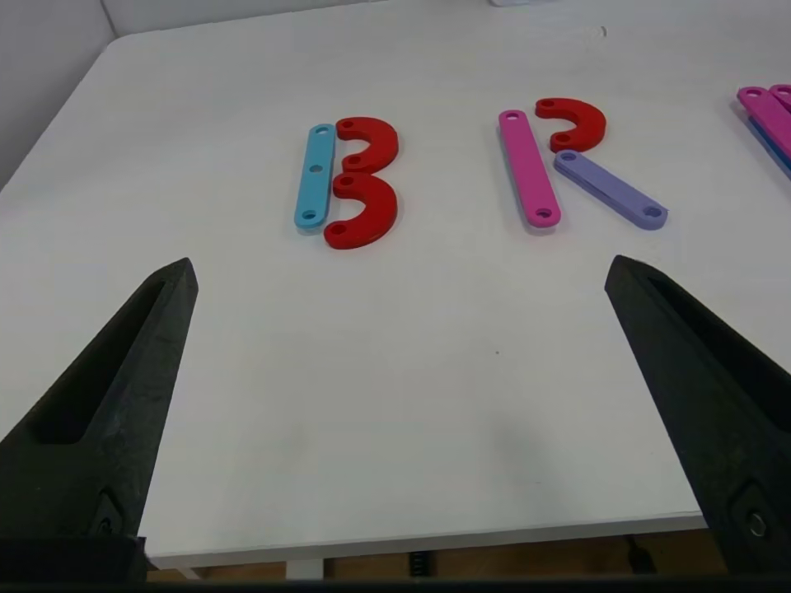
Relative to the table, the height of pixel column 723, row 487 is 12.8 centimetres.
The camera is 21.8 centimetres above the table.
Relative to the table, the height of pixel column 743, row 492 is 13.3 centimetres.
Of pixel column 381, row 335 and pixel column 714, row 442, pixel column 714, row 442 is higher.
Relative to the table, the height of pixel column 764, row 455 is 14.1 centimetres.
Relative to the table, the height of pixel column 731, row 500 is 12.9 centimetres.
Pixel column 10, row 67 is 3.8 centimetres above the table.
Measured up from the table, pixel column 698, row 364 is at 13.8 centimetres.
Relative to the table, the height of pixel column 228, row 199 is 0.0 centimetres.
